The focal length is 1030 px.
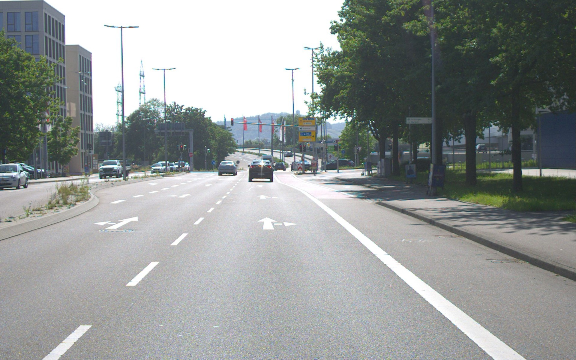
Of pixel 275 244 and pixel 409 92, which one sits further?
pixel 409 92

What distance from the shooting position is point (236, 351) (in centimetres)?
830

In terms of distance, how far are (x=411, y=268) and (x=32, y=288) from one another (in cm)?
544

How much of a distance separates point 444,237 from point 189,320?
11252 mm

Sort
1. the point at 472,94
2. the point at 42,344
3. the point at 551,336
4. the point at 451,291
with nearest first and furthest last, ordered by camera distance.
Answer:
the point at 42,344, the point at 551,336, the point at 451,291, the point at 472,94

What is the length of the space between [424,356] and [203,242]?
37.6 ft

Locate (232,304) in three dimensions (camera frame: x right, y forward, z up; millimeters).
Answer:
(-578, 11056, -1374)

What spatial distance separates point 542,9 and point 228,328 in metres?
23.9

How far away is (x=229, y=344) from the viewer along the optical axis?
8.76m

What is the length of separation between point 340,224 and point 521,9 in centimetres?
1047

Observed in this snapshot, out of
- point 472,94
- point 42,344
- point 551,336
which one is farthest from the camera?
point 472,94

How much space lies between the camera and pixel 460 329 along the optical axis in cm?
949

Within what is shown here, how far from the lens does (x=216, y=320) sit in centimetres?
985

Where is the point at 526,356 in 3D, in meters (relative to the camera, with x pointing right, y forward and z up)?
(1.92, 8.21, -1.43)

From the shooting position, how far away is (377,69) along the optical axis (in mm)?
51261

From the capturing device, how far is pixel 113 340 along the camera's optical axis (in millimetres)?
8933

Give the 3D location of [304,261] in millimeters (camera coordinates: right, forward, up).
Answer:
(289, 15765, -1300)

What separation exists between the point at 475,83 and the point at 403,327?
105 feet

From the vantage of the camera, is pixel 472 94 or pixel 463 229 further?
pixel 472 94

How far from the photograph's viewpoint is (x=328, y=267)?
15.0 m

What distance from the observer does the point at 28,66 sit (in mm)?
68811

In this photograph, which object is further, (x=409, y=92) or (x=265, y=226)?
(x=409, y=92)

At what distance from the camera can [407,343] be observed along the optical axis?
879cm
